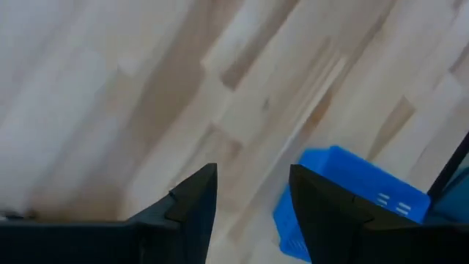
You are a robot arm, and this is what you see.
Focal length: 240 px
[request] Sideways and up-down adjustment to point the claw at the blue basket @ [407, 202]?
(A) 0.191 m right and 0.114 m down (B) 0.191 m left and 0.114 m down (C) 0.191 m left and 0.114 m up (D) 0.191 m right and 0.114 m up
[reply] (A)
[request] how far in front of the tool tip is the blue basket, along the approach
(A) 0.243 m (B) 0.043 m (C) 0.076 m (D) 0.136 m
[reply] (D)
